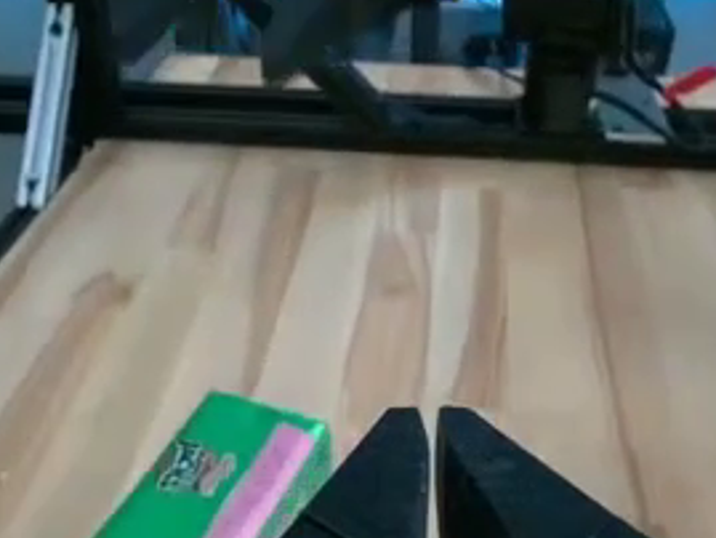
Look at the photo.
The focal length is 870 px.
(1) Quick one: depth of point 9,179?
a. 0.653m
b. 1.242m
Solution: a. 0.653m
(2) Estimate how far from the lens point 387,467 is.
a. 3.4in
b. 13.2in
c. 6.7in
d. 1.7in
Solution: a. 3.4in
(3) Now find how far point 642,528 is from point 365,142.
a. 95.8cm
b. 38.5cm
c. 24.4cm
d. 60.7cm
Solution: b. 38.5cm
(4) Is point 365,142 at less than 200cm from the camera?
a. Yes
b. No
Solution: a. Yes
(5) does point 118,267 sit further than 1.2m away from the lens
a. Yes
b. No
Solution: b. No
